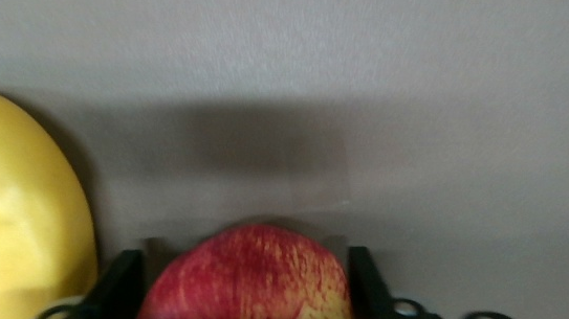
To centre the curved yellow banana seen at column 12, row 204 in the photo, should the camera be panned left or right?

Left.

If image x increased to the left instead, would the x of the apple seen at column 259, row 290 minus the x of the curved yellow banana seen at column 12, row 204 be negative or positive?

Negative.

